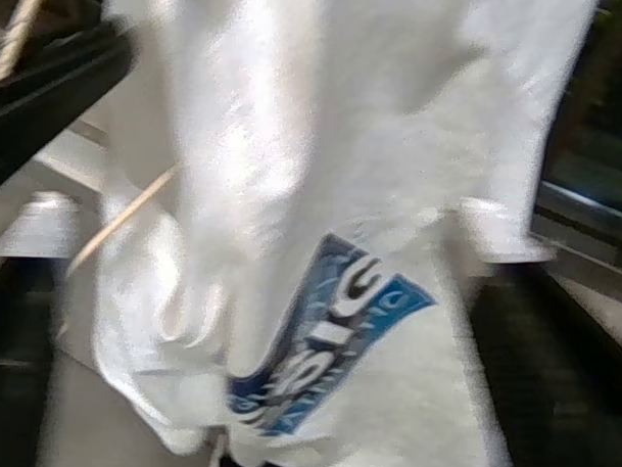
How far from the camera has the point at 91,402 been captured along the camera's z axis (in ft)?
3.193

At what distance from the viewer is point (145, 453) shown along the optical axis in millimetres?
937

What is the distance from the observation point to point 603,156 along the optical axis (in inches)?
28.16

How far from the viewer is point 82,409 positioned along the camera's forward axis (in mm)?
966

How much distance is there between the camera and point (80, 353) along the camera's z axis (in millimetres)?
1011

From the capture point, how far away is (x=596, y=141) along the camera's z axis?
2.307ft

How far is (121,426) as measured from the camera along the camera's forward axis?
95.5 cm
